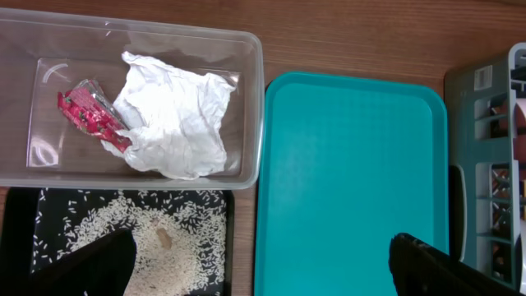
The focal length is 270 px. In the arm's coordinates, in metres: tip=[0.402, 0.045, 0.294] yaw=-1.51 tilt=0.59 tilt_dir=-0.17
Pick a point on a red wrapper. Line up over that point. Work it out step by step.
Red wrapper: pixel (85, 105)
Spot straight below the gripper: (232, 195)
Gap right in the picture ≈ -0.194 m
Gap up in the picture ≈ 0.117 m
Picture right, in the arm's axes = (cos(yaw), sin(yaw)) = (cos(-1.51), sin(-1.51)) = (0.061, -0.998)
Picture up, in the arm's axes = (-sin(yaw), cos(yaw)) = (0.998, 0.061)
Move = gap right * picture right + gap up * picture up = -0.194 * (0.061, -0.998) + 0.117 * (0.998, 0.061) = (0.105, 0.201) m
New position = tip + move = (0.402, 0.045) + (0.105, 0.201) = (0.507, 0.246) m
Distance to move = sqrt(0.105^2 + 0.201^2) = 0.227 m
Lined up to begin with (within 0.02 m)? 0.227 >= 0.02, so no
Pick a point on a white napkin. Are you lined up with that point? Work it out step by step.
White napkin: pixel (170, 103)
Spot straight below the gripper: (232, 195)
Gap right in the picture ≈ -0.089 m
Gap up in the picture ≈ 0.129 m
Picture right, in the arm's axes = (cos(yaw), sin(yaw)) = (cos(-1.51), sin(-1.51)) = (0.061, -0.998)
Picture up, in the arm's axes = (-sin(yaw), cos(yaw)) = (0.998, 0.061)
Move = gap right * picture right + gap up * picture up = -0.089 * (0.061, -0.998) + 0.129 * (0.998, 0.061) = (0.123, 0.097) m
New position = tip + move = (0.402, 0.045) + (0.123, 0.097) = (0.525, 0.142) m
Distance to move = sqrt(0.123^2 + 0.097^2) = 0.157 m
Lined up (within 0.02 m)? 0.157 >= 0.02, so no
